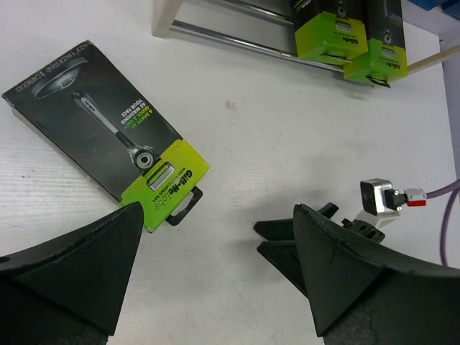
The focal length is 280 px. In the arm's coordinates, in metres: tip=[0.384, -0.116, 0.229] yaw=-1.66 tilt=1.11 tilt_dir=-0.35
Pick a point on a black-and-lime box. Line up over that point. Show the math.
Black-and-lime box: pixel (79, 100)
Spot straight below the gripper: (152, 214)
Gap right in the picture ≈ -0.077 m
Gap up in the picture ≈ 0.106 m
Picture right, in the arm's axes = (cos(yaw), sin(yaw)) = (cos(-1.66), sin(-1.66)) = (-0.089, -0.996)
Picture up, in the arm's axes = (-sin(yaw), cos(yaw)) = (0.996, -0.089)
Move = gap right × picture right + gap up × picture up = -0.077 × (-0.089, -0.996) + 0.106 × (0.996, -0.089) = (0.112, 0.067) m
Goal = tip + move = (0.384, -0.116) + (0.112, 0.067) = (0.496, -0.049) m
Length of the move = √(0.112² + 0.067²) = 0.131 m
Lined up before the move (within 0.02 m)? 0.131 ≥ 0.02, so no
